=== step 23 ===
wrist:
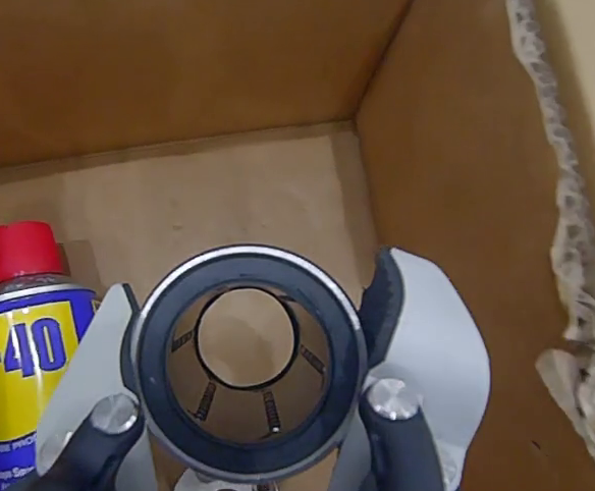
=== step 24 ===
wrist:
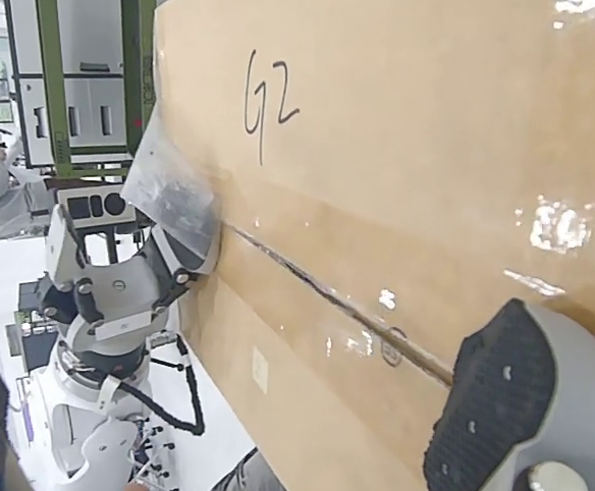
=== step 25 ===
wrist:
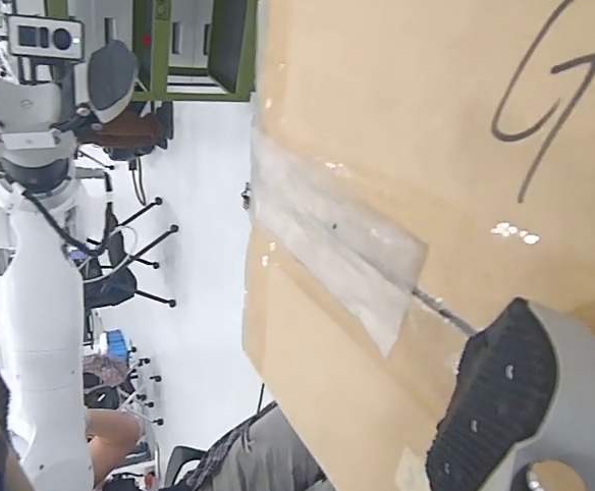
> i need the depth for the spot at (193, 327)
116.7 inches.
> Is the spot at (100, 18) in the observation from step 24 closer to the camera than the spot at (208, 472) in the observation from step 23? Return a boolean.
False
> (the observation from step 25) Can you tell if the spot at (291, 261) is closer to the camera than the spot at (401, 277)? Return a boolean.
False
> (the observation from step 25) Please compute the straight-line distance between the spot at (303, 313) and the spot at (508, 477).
6.3 inches.
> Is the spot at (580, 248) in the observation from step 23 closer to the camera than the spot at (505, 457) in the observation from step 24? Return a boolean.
False
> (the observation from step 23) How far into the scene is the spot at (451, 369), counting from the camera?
3.5 inches.
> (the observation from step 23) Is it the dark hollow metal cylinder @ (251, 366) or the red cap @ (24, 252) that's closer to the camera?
The red cap.
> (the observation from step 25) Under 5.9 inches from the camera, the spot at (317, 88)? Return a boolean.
False
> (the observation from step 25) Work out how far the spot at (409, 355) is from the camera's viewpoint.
6.6 inches.
